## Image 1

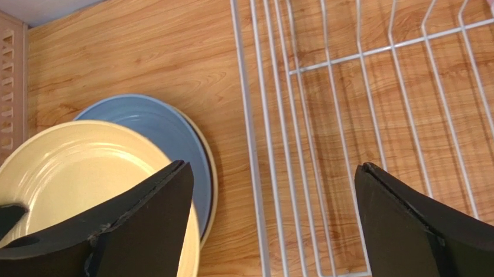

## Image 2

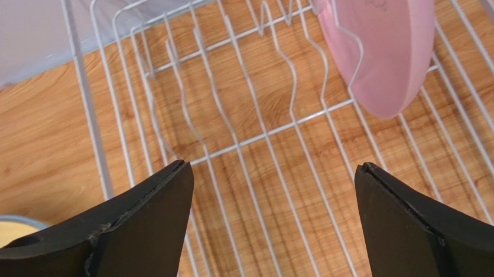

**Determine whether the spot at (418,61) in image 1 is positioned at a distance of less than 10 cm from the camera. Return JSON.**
{"value": false}

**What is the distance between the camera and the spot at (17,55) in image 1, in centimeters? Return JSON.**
{"value_cm": 52.6}

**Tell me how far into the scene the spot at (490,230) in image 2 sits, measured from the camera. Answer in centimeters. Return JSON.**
{"value_cm": 7.9}

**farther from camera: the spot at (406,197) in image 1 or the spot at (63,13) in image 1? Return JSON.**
{"value": "spot at (63,13) in image 1"}

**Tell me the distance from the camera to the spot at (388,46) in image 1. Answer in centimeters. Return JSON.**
{"value_cm": 34.2}

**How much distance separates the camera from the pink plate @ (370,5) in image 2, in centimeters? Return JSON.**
{"value_cm": 26.9}

